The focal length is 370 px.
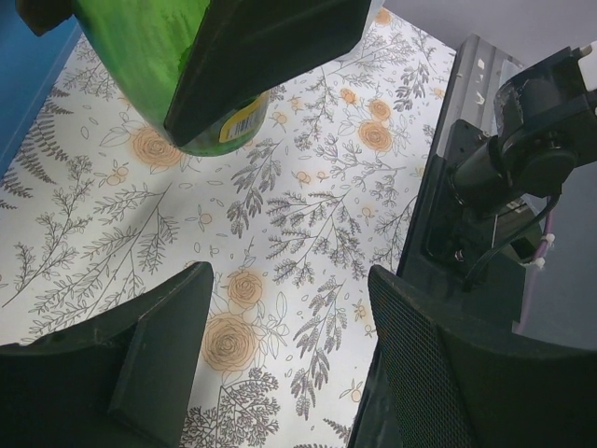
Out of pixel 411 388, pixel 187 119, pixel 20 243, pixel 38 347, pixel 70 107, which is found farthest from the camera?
pixel 70 107

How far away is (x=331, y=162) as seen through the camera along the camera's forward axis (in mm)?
357

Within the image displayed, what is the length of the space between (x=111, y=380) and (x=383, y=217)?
307 mm

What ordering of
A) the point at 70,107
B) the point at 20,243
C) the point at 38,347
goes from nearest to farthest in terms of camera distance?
the point at 38,347, the point at 20,243, the point at 70,107

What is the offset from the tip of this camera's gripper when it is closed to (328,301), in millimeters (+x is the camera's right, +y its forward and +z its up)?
(32, 147, -41)

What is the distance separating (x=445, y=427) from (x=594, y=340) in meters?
0.405

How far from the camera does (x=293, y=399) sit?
25.7 cm

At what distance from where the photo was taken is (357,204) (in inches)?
13.60

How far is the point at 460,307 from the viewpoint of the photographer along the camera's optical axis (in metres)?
0.331

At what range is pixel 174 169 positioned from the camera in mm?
303

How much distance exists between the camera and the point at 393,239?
0.341 m

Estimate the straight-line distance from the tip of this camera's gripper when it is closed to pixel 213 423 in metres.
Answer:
0.148

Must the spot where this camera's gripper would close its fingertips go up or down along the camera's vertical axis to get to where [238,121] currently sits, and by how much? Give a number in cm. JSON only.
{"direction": "up", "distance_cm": 6.0}

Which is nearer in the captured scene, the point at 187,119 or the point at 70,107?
the point at 187,119

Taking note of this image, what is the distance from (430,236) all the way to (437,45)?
0.312 meters

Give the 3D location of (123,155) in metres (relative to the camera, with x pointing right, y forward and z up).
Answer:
(-0.136, 0.295, 0.058)

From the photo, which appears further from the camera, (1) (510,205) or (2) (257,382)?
(1) (510,205)

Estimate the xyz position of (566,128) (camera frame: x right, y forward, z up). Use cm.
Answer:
(20.0, 26.2, 7.2)

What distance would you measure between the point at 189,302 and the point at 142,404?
40 mm

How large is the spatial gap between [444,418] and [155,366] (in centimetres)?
6.8

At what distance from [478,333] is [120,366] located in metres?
0.075

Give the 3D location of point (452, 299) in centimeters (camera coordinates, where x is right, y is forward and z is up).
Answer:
(14.8, 33.2, -6.5)

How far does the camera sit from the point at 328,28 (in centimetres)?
12.2

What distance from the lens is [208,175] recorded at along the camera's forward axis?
0.311m

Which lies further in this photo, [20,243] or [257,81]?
[20,243]

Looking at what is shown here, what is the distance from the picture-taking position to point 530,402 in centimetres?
5.2

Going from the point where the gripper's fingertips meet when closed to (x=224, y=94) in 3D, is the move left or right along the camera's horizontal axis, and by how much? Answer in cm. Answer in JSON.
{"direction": "left", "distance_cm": 2.0}
